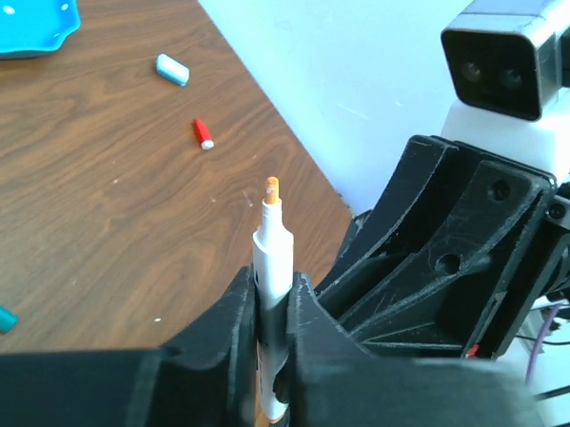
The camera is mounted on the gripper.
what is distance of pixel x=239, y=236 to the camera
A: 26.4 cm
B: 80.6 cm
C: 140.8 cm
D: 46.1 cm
D
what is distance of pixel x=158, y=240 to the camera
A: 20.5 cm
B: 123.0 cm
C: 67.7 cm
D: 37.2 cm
D
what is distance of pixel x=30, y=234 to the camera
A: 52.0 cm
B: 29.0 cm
B
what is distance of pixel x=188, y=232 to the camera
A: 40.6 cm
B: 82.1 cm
A
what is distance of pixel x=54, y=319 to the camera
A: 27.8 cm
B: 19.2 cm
A
